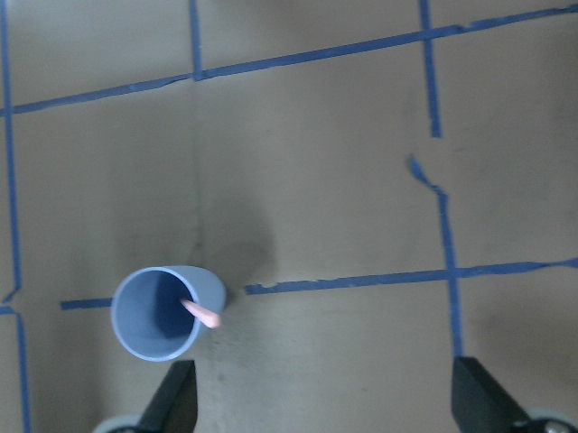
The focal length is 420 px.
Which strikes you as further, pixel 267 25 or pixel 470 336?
pixel 267 25

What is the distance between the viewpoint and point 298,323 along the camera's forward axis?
1.416ft

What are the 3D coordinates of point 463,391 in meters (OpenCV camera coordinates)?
(0.055, 0.058, 0.136)

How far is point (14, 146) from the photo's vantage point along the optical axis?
499mm

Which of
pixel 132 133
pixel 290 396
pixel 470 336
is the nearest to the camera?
pixel 470 336

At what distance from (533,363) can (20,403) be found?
563 mm

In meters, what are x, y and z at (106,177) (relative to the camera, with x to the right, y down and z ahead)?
(-0.215, -0.042, 0.476)

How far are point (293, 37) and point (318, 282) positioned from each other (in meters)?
0.259

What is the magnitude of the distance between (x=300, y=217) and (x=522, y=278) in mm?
221

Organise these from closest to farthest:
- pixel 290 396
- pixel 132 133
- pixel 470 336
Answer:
pixel 470 336, pixel 290 396, pixel 132 133

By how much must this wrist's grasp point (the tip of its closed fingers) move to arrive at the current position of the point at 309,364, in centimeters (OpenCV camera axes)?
(0.5, 9.5, 26.9)

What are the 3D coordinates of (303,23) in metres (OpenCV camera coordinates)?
(0.010, -0.201, 0.438)

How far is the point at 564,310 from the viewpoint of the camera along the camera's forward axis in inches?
15.20

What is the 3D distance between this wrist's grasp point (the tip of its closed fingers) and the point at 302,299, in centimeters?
27.3

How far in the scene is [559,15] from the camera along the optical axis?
0.393 meters

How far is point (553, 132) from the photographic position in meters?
0.392

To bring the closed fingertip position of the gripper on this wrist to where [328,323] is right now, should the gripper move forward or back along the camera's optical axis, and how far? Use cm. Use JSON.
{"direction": "forward", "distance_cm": 26.6}

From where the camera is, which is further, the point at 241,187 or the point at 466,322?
the point at 241,187

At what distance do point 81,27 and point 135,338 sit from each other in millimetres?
367

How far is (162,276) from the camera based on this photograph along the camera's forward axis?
40.5 centimetres

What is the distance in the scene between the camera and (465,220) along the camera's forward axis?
0.404 metres

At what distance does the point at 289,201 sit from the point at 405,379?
0.693 feet

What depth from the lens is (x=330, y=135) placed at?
0.430m

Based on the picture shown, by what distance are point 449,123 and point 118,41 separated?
14.78 inches

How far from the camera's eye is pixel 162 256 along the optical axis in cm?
46.1

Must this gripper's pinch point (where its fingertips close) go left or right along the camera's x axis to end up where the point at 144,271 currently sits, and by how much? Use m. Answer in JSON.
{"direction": "left", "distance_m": 0.137}

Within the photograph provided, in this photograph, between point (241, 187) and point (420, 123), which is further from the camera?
point (241, 187)
